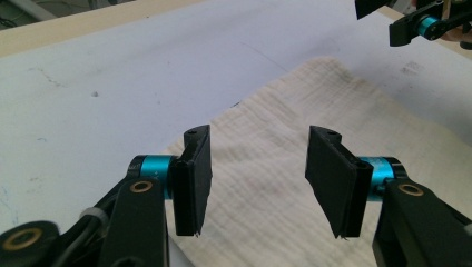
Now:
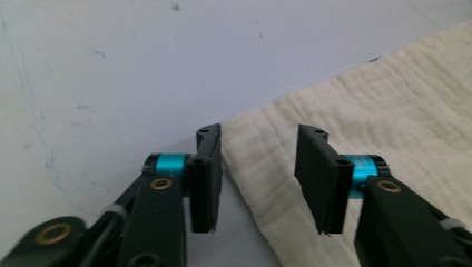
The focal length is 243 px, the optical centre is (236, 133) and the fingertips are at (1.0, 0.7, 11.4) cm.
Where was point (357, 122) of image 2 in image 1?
[223, 149]
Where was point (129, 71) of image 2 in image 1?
[66, 148]
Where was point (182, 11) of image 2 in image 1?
[100, 96]
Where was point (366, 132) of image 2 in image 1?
[230, 153]
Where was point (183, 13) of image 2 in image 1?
[101, 98]
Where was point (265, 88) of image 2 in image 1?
[163, 138]
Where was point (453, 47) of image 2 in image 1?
[291, 84]
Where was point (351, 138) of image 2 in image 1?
[220, 159]
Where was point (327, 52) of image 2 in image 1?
[204, 105]
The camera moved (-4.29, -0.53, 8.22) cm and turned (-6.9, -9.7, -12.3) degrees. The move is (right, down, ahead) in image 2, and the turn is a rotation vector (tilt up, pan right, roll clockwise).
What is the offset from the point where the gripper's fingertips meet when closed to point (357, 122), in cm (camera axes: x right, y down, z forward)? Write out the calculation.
Same point in image 1: (223, 149)
Lens distortion: small
With the camera's turn undone = (223, 149) rotated by (6.9, 9.7, 12.3) degrees = (264, 121)
Disparity in x = 264 - 357 = -93 px
Pixels from centre = 264 - 236 = 28 px
Depth = (focal length * move right - pixels from centre * move ahead) / disparity = (243 * (-4.29) - 28 * 8.22) / (-93) = (-1042.47 - 230.16) / (-93) = -1272.63 / (-93) = 13.7 cm
Right of the camera = (x - centre x) * depth / focal length = (357 - 236) * 13.7 / 243 = 6.8 cm
Down from the camera = (y - centre y) * depth / focal length = (122 - 133) * 13.7 / 243 = -0.6 cm
From the fingertips = (right, down, depth) - fingertips = (6.8, -0.6, 13.7) - (1.0, 0.7, 11.4) = (5.8, -1.3, 2.3) cm
Between the fingers? no
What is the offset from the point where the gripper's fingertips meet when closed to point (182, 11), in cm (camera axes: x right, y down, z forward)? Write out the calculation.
Same point in image 1: (100, 96)
Lens distortion: small
With the camera's turn undone = (100, 96) rotated by (6.9, 9.7, 12.3) degrees = (160, 46)
Disparity in y = 46 - 11 = 35 px
Pixels from centre = 46 - 133 = -87 px
Depth = (focal length * move down - pixels from centre * move ahead) / disparity = (243 * (-0.53) - (-87) * 8.22) / 35 = (-128.79 - (-715.14)) / 35 = 586.35 / 35 = 16.8 cm
Right of the camera = (x - centre x) * depth / focal length = (182 - 236) * 16.8 / 243 = -3.7 cm
Down from the camera = (y - centre y) * depth / focal length = (11 - 133) * 16.8 / 243 = -8.4 cm
From the fingertips = (right, down, depth) - fingertips = (-3.7, -8.4, 16.8) - (1.0, 0.7, 11.4) = (-4.7, -9.1, 5.4) cm
Between the fingers? no
